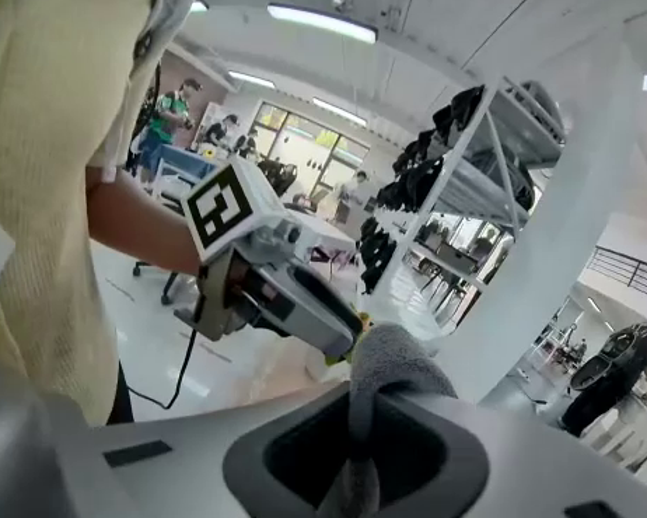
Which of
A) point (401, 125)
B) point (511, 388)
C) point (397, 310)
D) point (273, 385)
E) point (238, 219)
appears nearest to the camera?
point (238, 219)

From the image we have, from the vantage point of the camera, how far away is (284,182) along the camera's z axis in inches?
106.02

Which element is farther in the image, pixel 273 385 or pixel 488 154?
pixel 488 154

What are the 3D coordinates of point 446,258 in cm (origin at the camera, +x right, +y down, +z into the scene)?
(52.6, -1.1, 82.1)

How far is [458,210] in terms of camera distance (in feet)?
5.183

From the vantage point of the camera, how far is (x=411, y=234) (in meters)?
0.836

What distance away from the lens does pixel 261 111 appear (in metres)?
4.991

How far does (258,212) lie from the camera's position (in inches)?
6.20

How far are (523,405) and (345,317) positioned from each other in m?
2.516

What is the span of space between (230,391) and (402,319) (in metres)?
1.011

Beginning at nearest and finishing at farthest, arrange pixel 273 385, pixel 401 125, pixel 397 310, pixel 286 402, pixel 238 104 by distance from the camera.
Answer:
pixel 286 402 → pixel 273 385 → pixel 397 310 → pixel 401 125 → pixel 238 104

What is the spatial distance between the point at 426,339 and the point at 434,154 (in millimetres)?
1337

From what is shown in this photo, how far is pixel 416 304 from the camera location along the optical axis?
142.5cm

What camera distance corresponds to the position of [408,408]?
2.62 inches

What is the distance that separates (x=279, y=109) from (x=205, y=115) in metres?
1.807

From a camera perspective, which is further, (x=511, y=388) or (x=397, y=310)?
(x=511, y=388)

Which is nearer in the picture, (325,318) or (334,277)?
(325,318)

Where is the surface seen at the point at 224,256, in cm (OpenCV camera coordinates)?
(-7.6, -0.2, 16.2)

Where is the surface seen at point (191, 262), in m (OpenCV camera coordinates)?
(-0.146, 0.002, 0.223)

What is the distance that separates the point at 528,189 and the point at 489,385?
0.986m

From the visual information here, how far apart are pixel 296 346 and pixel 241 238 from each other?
0.320 metres

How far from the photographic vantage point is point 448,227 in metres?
5.204

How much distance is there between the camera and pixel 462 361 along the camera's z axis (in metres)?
0.745
